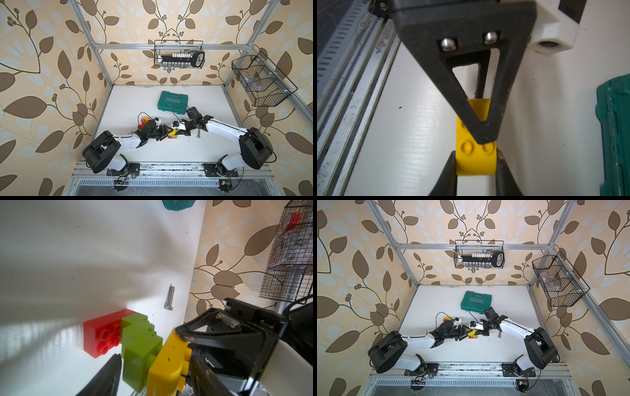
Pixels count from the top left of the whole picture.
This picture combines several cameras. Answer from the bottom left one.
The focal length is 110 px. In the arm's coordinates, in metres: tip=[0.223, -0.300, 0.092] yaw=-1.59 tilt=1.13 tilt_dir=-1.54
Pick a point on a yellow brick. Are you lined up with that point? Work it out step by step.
Yellow brick: pixel (167, 361)
Going straight down, the gripper lands at: (110, 339)
Error right in the image ≈ -0.009 m (measured parallel to the ground, though from here the point appears right of the landing spot)
Error up in the image ≈ 0.016 m (measured parallel to the ground, though from here the point appears below the landing spot)
Image right, in the arm's axes = (cos(yaw), sin(yaw)) = (cos(-1.59), sin(-1.59)) = (-0.019, -1.000)
Image up, in the arm's axes = (-sin(yaw), cos(yaw)) = (1.000, -0.019)
Move = error right × image right + error up × image up = -0.009 × (-0.019, -1.000) + 0.016 × (1.000, -0.019) = (0.016, 0.009) m
Goal = tip + move = (0.223, -0.300) + (0.016, 0.009) = (0.239, -0.291) m
Distance to move = √(0.016² + 0.009²) = 0.018 m
Lined up (within 0.02 m)? 0.018 < 0.02, so yes
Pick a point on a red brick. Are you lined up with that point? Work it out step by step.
Red brick: pixel (101, 334)
Going straight down, the gripper lands at: (110, 339)
Error right in the image ≈ -0.008 m
Error up in the image ≈ 0.013 m
Image right, in the arm's axes = (cos(yaw), sin(yaw)) = (cos(-1.59), sin(-1.59)) = (-0.019, -1.000)
Image up, in the arm's axes = (-sin(yaw), cos(yaw)) = (1.000, -0.019)
Move = error right × image right + error up × image up = -0.008 × (-0.019, -1.000) + 0.013 × (1.000, -0.019) = (0.013, 0.008) m
Goal = tip + move = (0.223, -0.300) + (0.013, 0.008) = (0.236, -0.292) m
Distance to move = √(0.013² + 0.008²) = 0.015 m
Lined up (within 0.02 m)? 0.015 < 0.02, so yes
